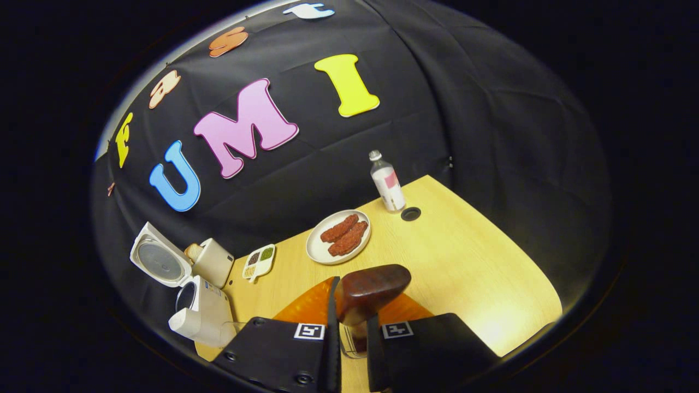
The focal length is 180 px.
What is the distance between the camera and the spoon at (374, 289)? 6.4 cm.
Kindly provide the distance between the spot at pixel (403, 286) and the small bottle at (387, 183). 38.3 cm.
What's the difference between how far the white box at (215, 262) is and how far the small bottle at (387, 183) is from the camera? 10.0 cm.
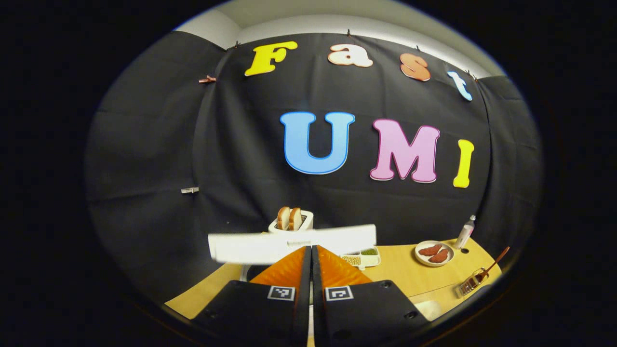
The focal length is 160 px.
What is the distance between the camera and the toaster at (307, 221)? 56.9 cm.
Kindly provide the distance between the toaster at (307, 221) and the spot at pixel (345, 191). 21.9 cm.
What's the difference between how far the spot at pixel (345, 191) is and how far the spot at pixel (335, 261) is from the camera? 52.9 cm.
